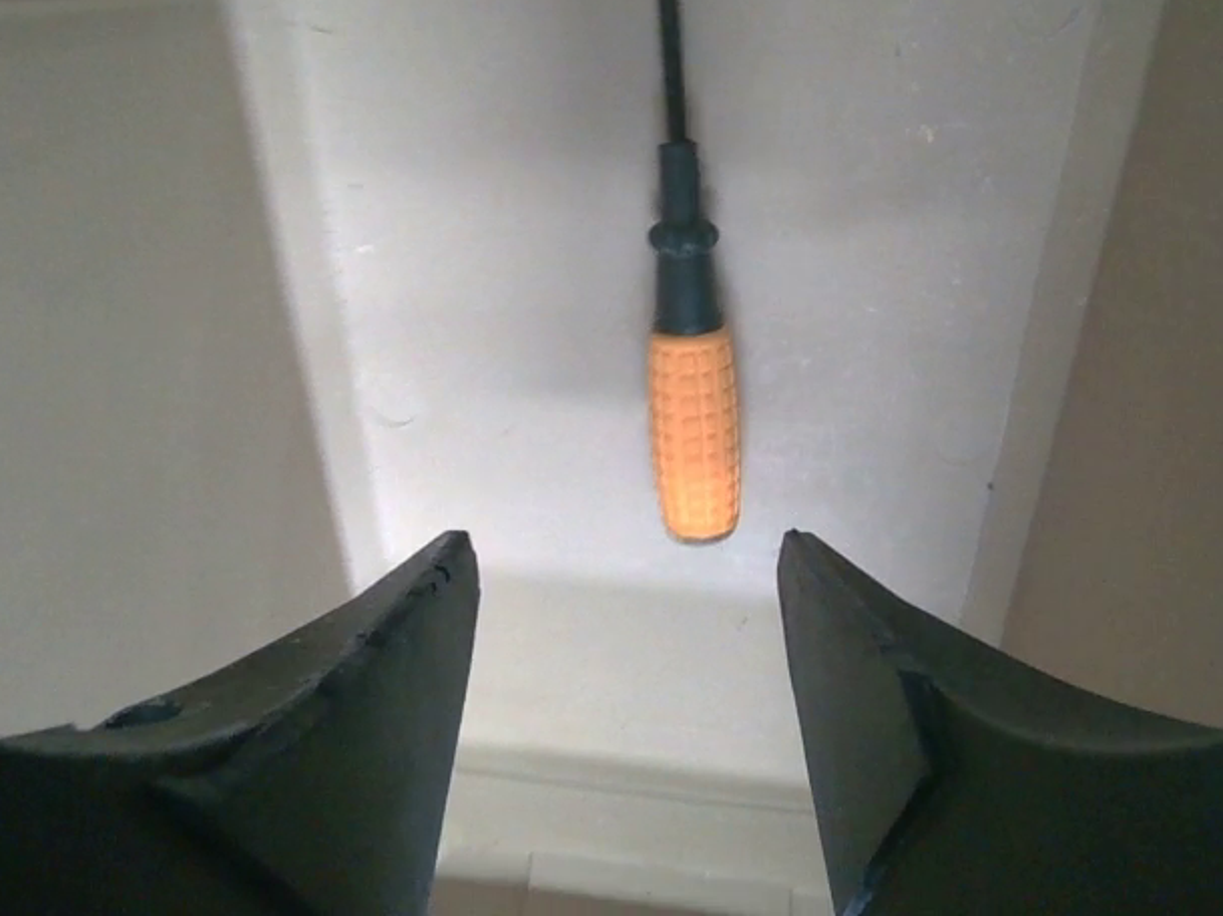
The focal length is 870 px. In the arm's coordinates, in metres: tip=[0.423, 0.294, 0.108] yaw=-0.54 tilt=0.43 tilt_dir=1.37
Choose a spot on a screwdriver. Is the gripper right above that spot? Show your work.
Screwdriver: pixel (691, 422)
Going straight down, the gripper lands at: (673, 388)
Gap right in the image ≈ 0.004 m
Gap up in the image ≈ -0.008 m
Image right, in the arm's axes = (cos(yaw), sin(yaw)) = (cos(-0.54), sin(-0.54)) = (0.858, -0.514)
Image up, in the arm's axes = (-sin(yaw), cos(yaw)) = (0.514, 0.858)
Move = gap right × image right + gap up × image up = 0.004 × (0.858, -0.514) + (-0.008) × (0.514, 0.858) = (-0.001, -0.009) m
Target = tip + move = (0.423, 0.294) + (-0.001, -0.009) = (0.422, 0.285) m
Distance to move = √((-0.001)² + (-0.009)²) = 0.009 m
Lined up (within 0.02 m)? 0.009 < 0.02, so yes
